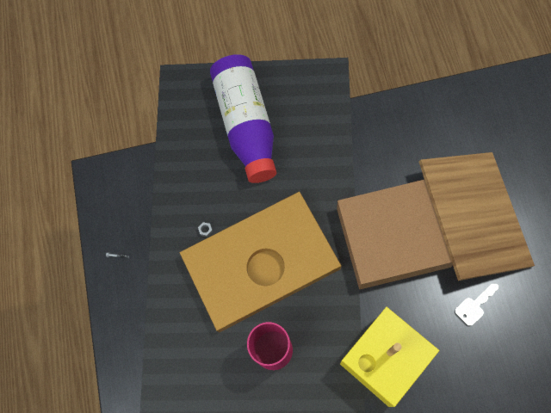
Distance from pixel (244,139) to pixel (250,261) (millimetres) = 123
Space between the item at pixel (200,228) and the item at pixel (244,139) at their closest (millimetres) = 59
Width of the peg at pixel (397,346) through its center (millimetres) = 6
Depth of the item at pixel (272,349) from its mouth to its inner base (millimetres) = 59
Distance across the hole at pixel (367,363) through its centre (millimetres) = 15
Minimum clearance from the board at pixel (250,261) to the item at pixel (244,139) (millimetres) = 27
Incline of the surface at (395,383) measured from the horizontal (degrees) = 0
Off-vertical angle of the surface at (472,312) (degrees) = 90
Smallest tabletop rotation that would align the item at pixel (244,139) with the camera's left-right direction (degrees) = 74
